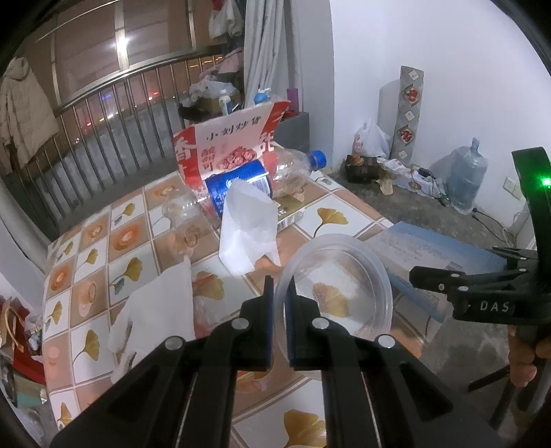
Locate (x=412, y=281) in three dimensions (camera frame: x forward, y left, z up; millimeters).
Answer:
(143, -110, -40)

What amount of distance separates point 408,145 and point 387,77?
0.586 meters

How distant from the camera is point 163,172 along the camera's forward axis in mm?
1728

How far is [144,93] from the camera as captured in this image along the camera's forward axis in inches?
57.30

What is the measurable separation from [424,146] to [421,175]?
266mm

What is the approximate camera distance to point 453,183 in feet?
3.299

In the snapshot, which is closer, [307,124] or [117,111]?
[307,124]

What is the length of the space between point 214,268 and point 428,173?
148.9 centimetres

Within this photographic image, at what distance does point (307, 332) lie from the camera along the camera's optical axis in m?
0.075

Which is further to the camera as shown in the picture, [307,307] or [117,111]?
[117,111]

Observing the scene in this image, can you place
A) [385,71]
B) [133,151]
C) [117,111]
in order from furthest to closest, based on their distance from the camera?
[133,151]
[117,111]
[385,71]

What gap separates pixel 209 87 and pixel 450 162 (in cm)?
179.0

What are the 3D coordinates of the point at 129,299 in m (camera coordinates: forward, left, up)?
(0.206, 0.179, -0.083)

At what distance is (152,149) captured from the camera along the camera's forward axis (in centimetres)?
183.4

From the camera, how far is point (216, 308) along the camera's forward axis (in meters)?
0.222

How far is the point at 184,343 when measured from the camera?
0.063 m

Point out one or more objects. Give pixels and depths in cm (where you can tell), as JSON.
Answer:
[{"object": "clear round plastic container", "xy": [339, 286]}, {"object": "leaf-pattern tablecloth", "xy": [331, 215], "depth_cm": 31.9}]

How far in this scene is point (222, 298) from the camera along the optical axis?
0.757 ft
